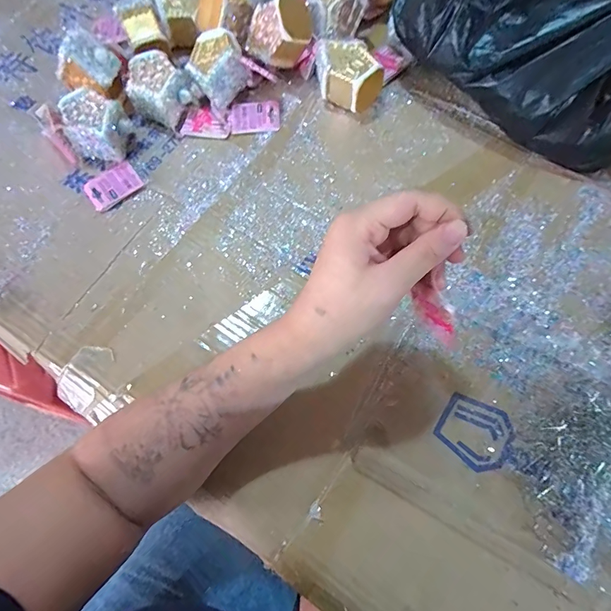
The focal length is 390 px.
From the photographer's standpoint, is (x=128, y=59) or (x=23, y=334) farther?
(x=128, y=59)

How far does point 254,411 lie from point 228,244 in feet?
0.672

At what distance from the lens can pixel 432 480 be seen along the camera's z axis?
1.096 feet

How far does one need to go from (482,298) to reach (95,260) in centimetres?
40.7

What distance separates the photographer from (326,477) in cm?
33.8

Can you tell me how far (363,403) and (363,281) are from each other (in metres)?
0.159

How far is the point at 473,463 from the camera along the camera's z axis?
0.339 meters

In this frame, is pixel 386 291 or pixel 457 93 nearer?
pixel 386 291

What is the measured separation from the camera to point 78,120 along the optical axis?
1.473ft

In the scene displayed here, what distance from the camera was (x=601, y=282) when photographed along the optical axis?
0.396m

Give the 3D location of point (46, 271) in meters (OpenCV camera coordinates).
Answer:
(-0.282, -0.037, 0.430)

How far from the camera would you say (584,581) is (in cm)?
29.9

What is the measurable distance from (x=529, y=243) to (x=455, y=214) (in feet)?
0.750

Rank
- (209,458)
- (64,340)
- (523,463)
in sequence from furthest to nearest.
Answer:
(64,340), (523,463), (209,458)

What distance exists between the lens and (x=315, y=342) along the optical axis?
256 mm

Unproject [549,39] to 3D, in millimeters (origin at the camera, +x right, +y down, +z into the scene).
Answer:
(236, -256, 381)

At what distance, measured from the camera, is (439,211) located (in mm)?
240

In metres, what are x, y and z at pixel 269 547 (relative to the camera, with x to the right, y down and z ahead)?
(-0.029, 0.199, 0.325)

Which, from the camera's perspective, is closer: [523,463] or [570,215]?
[523,463]

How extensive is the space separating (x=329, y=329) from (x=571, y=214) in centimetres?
34.2

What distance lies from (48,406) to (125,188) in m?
0.410

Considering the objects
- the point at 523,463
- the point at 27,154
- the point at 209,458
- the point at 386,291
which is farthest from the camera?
the point at 27,154

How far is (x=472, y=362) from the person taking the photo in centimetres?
37.0
